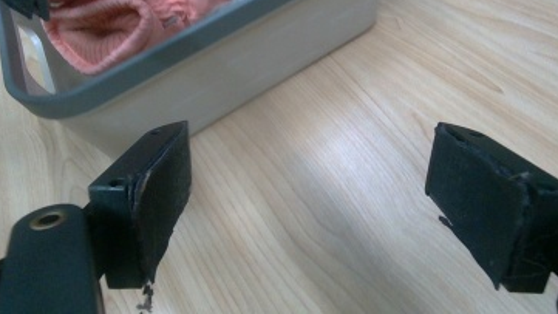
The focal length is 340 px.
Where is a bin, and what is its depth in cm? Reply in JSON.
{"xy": [186, 81], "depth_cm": 20.5}
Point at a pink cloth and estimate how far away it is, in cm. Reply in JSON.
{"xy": [107, 25], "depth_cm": 20.7}
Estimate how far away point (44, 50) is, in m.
0.26
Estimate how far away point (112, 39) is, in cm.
20.9
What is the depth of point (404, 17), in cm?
28.6
